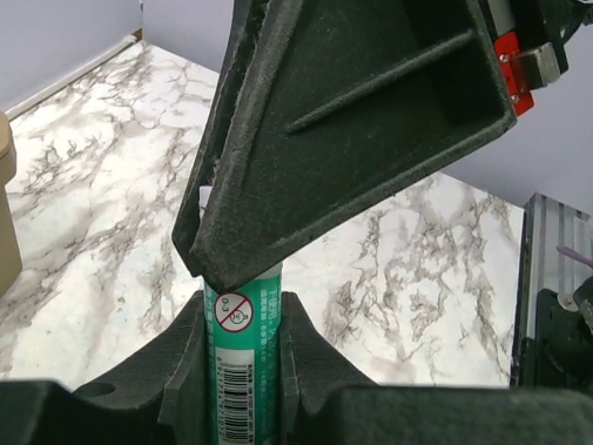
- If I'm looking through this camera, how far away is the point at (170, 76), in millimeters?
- 762 mm
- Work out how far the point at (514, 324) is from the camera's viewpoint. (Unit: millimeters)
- 583 mm
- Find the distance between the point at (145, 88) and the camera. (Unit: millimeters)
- 723 mm
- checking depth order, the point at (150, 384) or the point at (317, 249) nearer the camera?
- the point at (150, 384)
